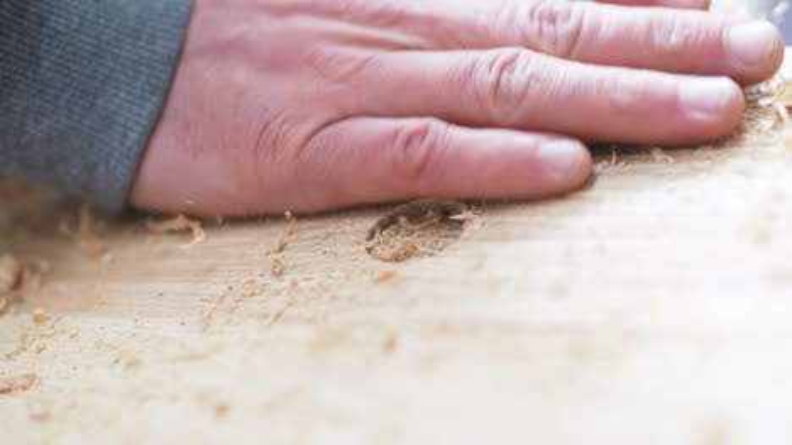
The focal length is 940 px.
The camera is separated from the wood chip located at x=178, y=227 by 0.251 m.
